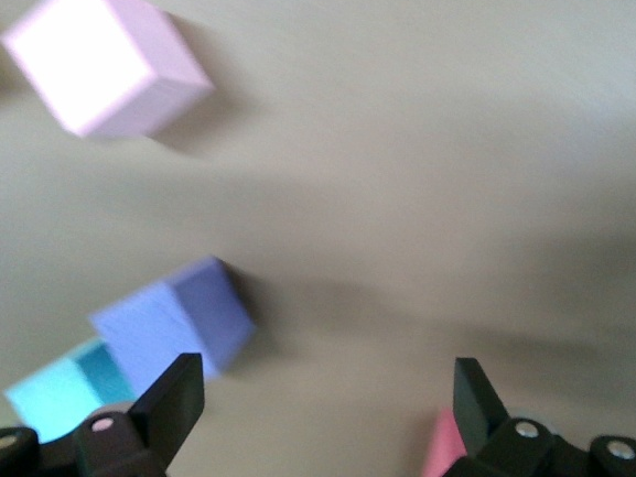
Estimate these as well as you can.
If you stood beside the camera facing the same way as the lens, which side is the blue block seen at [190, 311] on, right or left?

left

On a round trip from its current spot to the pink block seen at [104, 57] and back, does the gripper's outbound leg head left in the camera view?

yes

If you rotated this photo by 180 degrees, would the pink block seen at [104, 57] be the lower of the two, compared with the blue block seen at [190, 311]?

yes

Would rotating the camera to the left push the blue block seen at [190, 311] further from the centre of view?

no

